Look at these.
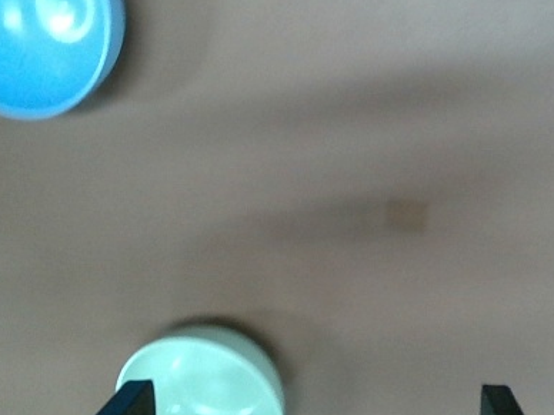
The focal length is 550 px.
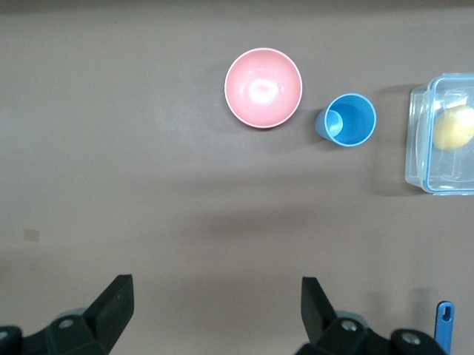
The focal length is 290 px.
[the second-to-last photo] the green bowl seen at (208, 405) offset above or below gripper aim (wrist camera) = 0.150 m down
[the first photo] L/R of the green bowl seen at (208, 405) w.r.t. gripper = left
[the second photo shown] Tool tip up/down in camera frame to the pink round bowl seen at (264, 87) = up
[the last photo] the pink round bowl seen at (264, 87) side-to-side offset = 0.061 m to the right
